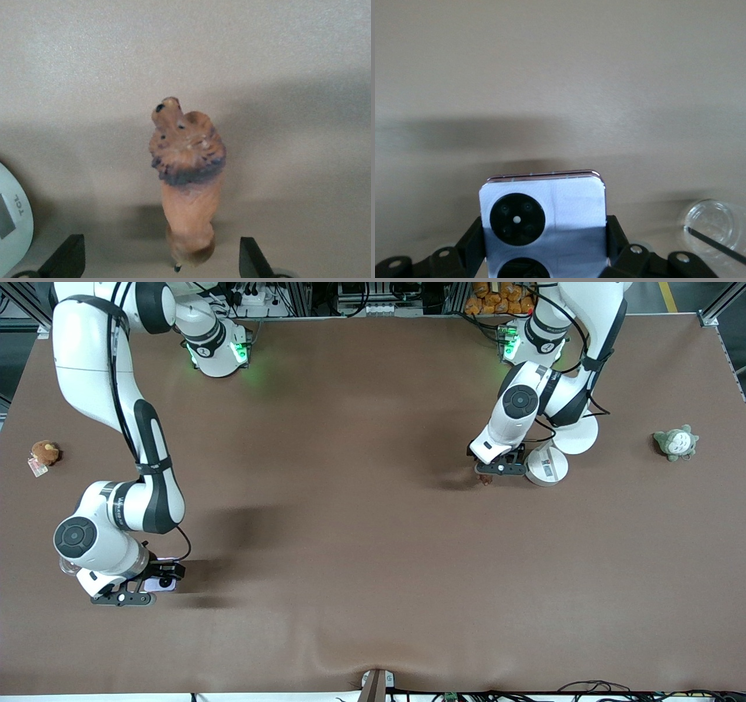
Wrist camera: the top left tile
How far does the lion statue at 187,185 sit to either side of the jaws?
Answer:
right: 1.4 cm
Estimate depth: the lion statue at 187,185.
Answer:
~11.4 cm
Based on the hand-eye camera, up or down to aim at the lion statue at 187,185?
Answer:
up
